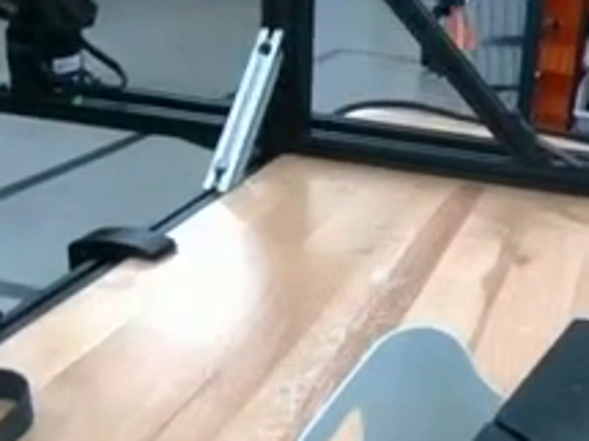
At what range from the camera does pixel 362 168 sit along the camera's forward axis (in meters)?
0.76

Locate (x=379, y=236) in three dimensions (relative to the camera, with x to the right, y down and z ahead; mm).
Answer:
(60, 11, 622)

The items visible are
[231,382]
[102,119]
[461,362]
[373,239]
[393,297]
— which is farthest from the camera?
[102,119]

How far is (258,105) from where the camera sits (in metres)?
0.74

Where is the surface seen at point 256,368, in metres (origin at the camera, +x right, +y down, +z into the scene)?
(-0.016, 0.073, 0.463)

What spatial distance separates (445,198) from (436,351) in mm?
375

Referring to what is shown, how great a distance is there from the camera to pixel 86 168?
3174mm

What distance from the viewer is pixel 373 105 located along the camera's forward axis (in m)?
0.91

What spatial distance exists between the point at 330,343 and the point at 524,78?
83.76 inches

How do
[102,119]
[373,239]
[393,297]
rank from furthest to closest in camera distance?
[102,119] > [373,239] > [393,297]

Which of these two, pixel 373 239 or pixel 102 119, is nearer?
pixel 373 239

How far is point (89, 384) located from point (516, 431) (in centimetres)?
39.9

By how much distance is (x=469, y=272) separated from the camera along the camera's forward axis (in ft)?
1.85

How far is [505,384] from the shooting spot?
442mm

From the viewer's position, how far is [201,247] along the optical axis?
601 millimetres

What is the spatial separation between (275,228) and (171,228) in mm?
67

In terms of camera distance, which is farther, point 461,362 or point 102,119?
point 102,119

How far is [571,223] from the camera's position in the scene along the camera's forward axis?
0.65 m

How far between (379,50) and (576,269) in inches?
121.30

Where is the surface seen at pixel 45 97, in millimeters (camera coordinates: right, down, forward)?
(-214, -111, 872)

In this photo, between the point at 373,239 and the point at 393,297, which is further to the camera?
the point at 373,239

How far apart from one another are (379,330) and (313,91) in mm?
366

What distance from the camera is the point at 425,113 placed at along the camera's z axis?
872 millimetres
